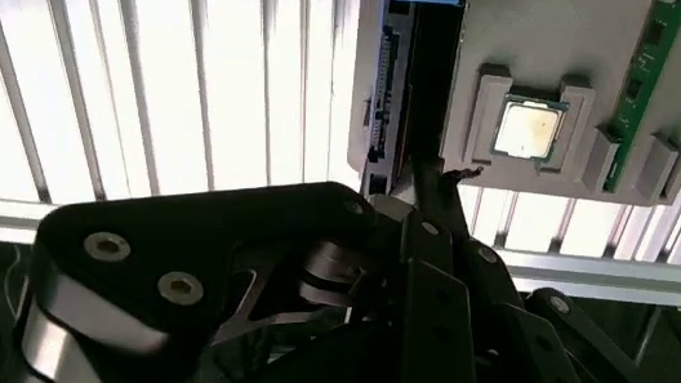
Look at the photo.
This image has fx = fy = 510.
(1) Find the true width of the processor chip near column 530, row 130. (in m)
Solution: The real width of the processor chip near column 530, row 130 is roughly 0.03 meters.
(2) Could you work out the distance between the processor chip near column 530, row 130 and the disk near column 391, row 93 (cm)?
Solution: The processor chip near column 530, row 130 and the disk near column 391, row 93 are 17 centimeters apart.
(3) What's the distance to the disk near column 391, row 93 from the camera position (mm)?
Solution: From the viewpoint of this photo, the disk near column 391, row 93 is 149 millimeters away.
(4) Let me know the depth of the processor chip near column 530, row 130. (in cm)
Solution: The range from the camera to the processor chip near column 530, row 130 is 29 centimeters.
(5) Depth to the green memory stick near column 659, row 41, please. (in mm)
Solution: In camera coordinates, the green memory stick near column 659, row 41 has a depth of 259 millimeters.
